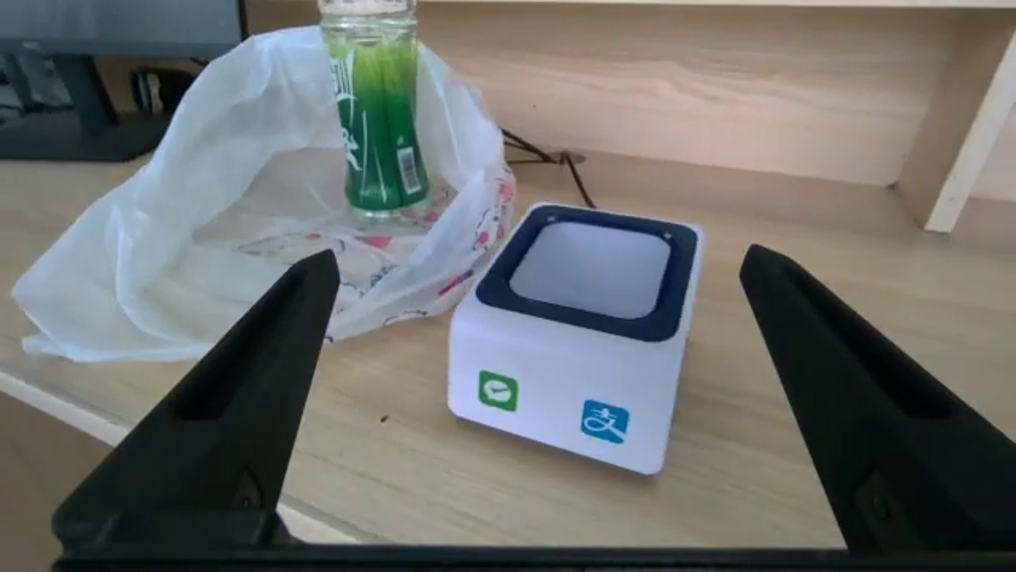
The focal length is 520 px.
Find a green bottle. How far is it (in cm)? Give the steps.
Location: (378, 135)
Opposite edges: (339, 114), (415, 108)
Apparent size = √((415 − 339)² + (114 − 108)²) = 76 px
Real size ≈ 5.8 cm
Distance = focal length × real size ÷ apparent size = 520 × 5.8 ÷ 76 = 39.7 cm
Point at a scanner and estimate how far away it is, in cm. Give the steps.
Location: (580, 358)
Opposite edges: (457, 310), (683, 352)
Apparent size = √((683 − 457)² + (352 − 310)²) = 230 px
Real size ≈ 9.5 cm
Distance = focal length × real size ÷ apparent size = 520 × 9.5 ÷ 230 = 21.5 cm
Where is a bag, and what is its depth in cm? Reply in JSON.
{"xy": [143, 272], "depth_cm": 30.7}
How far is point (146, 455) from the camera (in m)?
0.069
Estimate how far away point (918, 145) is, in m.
0.469
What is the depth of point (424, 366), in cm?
28.5
